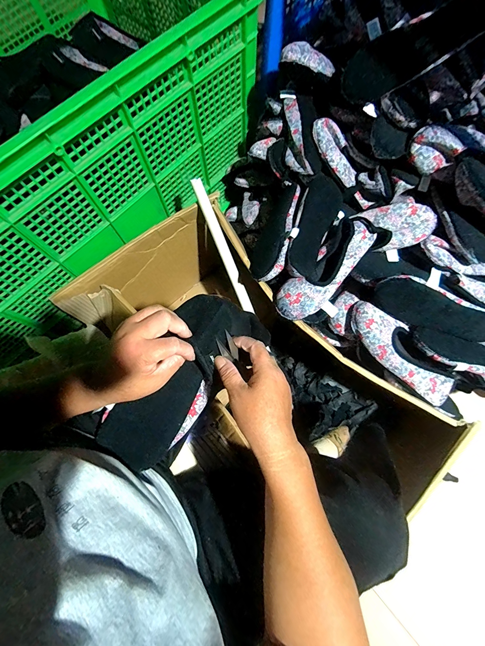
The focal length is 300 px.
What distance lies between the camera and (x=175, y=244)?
0.75m

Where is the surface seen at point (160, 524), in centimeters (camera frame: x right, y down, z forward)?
(-8.9, 22.0, 32.1)

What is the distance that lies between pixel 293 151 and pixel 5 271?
65.1cm

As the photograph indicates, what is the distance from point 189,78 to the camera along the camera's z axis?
59.5cm

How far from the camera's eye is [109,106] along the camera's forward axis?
1.653ft

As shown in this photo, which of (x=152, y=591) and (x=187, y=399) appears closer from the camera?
(x=152, y=591)

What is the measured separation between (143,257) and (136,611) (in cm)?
63.3

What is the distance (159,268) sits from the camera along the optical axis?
77.9 cm

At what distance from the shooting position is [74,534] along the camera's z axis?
0.25 metres

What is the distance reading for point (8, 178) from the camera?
0.46 m

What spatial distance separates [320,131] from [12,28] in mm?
917

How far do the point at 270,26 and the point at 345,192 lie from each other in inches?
15.30

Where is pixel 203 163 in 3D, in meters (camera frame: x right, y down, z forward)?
(-0.106, -0.430, 0.795)

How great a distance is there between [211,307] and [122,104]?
44.1cm

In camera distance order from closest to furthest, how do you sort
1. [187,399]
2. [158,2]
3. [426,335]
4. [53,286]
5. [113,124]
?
[187,399], [113,124], [426,335], [53,286], [158,2]

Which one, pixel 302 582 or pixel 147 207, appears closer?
pixel 302 582

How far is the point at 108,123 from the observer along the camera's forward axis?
0.53 m

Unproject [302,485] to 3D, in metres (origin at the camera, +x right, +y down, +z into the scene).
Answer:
(0.061, 0.162, 0.296)

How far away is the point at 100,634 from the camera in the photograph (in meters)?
0.20

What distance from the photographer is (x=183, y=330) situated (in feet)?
1.13

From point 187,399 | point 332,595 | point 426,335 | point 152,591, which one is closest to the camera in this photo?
point 152,591

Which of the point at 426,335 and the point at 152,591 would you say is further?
the point at 426,335

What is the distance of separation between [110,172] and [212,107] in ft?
0.98
